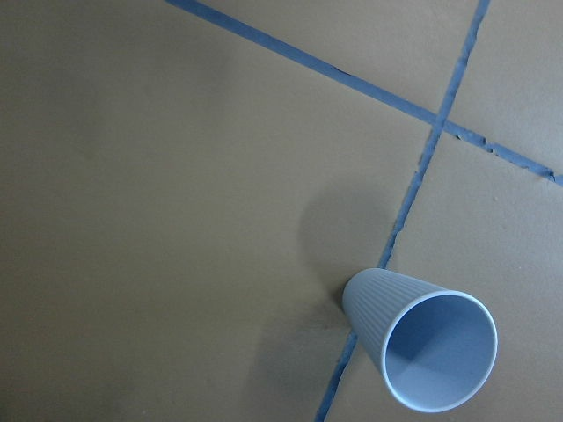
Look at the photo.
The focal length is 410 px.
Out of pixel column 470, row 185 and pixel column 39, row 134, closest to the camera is pixel column 39, row 134.
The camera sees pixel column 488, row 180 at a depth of 0.375 metres.
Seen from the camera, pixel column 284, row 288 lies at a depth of 0.351 metres.
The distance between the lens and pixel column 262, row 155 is 0.334 metres.
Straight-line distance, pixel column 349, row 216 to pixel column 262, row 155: 0.092 metres.
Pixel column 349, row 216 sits 0.354 metres from the camera.
